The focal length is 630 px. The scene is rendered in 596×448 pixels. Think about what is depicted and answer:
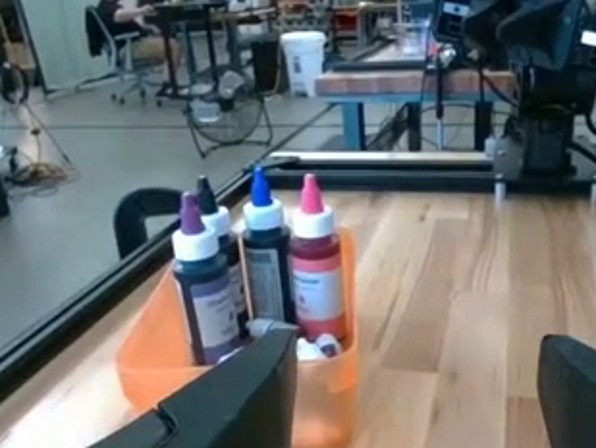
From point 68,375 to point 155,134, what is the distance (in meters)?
4.186

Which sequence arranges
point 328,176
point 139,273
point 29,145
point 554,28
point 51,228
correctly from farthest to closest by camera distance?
point 29,145
point 51,228
point 328,176
point 139,273
point 554,28

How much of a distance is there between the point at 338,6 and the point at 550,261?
4.116 m

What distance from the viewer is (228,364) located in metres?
0.089

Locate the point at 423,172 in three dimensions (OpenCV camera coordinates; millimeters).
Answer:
(159, -64, 779)

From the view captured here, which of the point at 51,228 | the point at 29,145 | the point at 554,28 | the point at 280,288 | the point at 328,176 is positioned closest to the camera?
the point at 280,288

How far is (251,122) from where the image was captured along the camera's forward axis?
13.847ft

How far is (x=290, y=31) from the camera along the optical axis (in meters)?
4.465

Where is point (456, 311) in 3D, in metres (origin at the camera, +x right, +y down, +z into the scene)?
(0.126, 0.070, 0.484)

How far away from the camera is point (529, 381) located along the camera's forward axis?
1.268 feet

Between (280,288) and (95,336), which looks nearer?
(280,288)

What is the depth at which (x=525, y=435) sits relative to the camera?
34.1 centimetres

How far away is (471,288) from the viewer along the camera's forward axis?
51.7cm

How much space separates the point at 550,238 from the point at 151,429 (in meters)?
0.589

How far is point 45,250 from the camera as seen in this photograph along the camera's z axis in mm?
2910

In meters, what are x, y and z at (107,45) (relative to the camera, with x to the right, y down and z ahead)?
(-1.168, -1.104, 4.102)

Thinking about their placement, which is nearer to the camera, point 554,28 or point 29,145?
point 554,28

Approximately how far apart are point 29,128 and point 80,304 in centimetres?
411.8

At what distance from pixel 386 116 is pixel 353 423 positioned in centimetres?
189.1

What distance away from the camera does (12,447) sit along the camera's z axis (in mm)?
394

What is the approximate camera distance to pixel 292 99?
4.608 m

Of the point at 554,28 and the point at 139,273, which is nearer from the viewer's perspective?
the point at 554,28

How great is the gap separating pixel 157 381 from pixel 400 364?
0.172 metres
